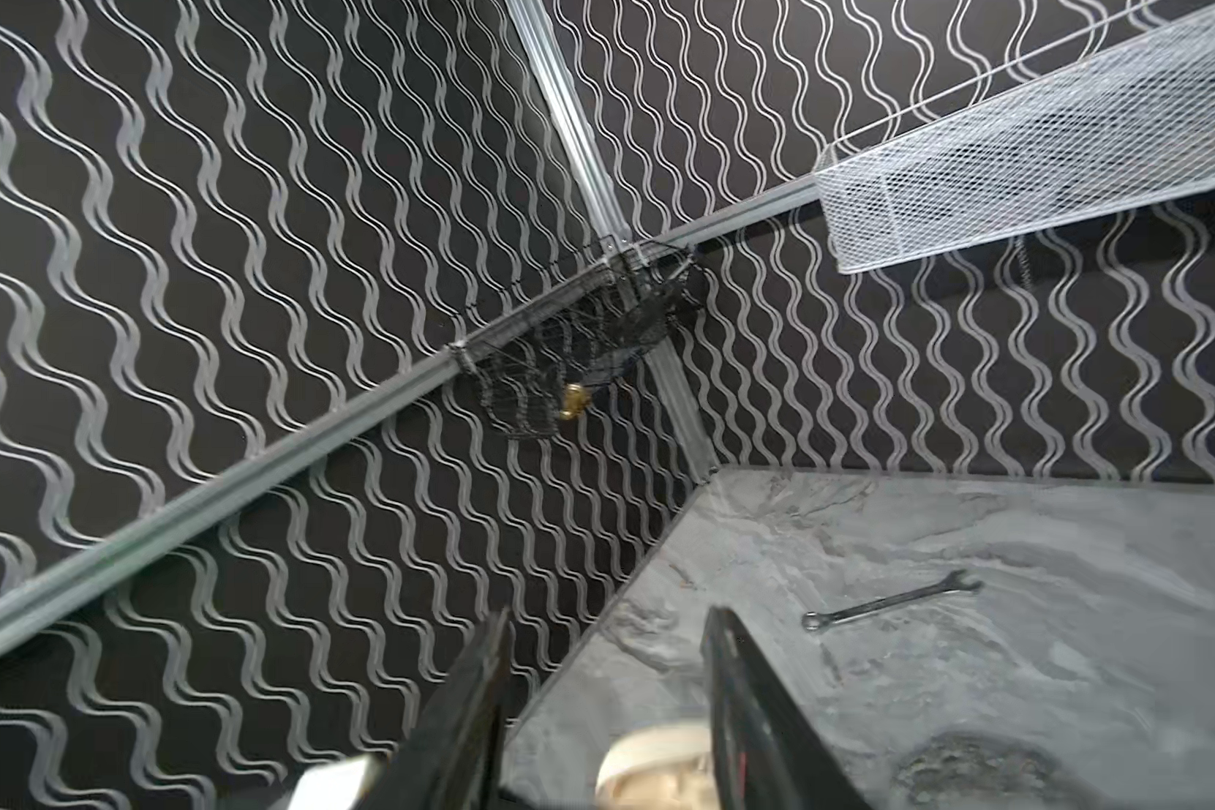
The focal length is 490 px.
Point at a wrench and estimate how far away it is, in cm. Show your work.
Pixel: (815, 622)
Edges: (801, 621), (965, 581)
Apparent size = √((965 − 801)² + (621 − 581)²) = 169 px
Real size ≈ 16.7 cm
Distance from the camera = focal length × real size / apparent size = 490 × 16.7 / 169 = 48.4 cm
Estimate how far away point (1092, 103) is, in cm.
41.1
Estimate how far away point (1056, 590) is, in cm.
45.5
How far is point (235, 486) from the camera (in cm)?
44.7
